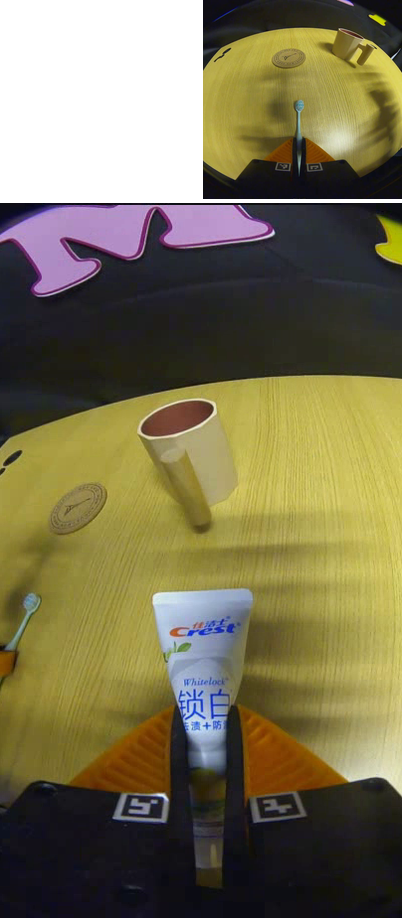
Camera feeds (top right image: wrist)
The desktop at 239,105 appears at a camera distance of 16.1 centimeters.
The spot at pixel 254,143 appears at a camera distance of 13.3 centimeters.
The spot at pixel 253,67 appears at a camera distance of 20.2 centimeters.
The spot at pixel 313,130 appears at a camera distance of 14.9 centimeters.
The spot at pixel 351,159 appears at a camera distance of 12.4 centimeters.
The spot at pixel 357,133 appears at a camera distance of 14.6 centimeters.
